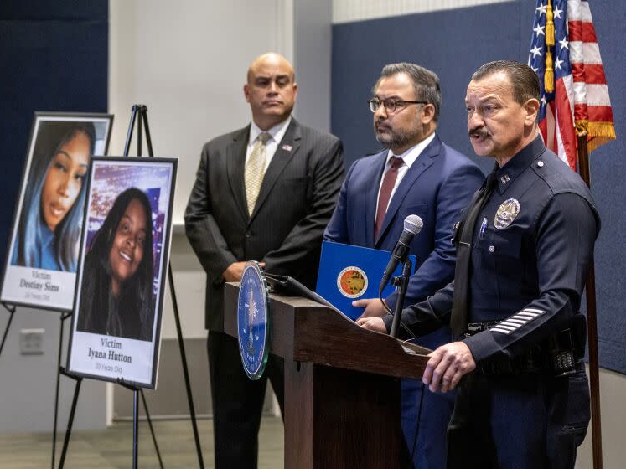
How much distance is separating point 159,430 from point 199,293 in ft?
3.31

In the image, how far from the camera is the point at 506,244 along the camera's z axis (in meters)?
4.61

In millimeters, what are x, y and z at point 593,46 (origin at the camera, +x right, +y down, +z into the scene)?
(919, -616, 6340)

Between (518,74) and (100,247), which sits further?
(100,247)

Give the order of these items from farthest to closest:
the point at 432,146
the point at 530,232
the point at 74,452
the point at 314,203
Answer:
the point at 74,452, the point at 314,203, the point at 432,146, the point at 530,232

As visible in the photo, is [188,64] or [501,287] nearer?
[501,287]

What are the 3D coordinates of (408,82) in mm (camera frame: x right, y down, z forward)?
(321, -512, 6511)

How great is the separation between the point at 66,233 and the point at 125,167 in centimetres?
163

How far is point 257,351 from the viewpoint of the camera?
4668 millimetres

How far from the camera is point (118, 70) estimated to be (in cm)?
1112

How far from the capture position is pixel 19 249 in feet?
30.4

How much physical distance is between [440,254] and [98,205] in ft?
6.32

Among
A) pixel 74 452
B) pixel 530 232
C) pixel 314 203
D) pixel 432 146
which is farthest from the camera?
pixel 74 452

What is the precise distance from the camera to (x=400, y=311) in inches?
184

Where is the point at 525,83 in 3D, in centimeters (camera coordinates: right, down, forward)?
(52, -37, 474)

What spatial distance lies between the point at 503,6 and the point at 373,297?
2.99m

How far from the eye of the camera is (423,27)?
9.78 m

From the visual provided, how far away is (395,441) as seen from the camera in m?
4.64

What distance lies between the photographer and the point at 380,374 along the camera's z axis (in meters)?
4.59

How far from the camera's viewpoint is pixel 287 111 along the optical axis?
8368 millimetres

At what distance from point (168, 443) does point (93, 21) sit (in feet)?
7.69

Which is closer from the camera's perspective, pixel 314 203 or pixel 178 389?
pixel 314 203

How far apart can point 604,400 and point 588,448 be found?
40 cm
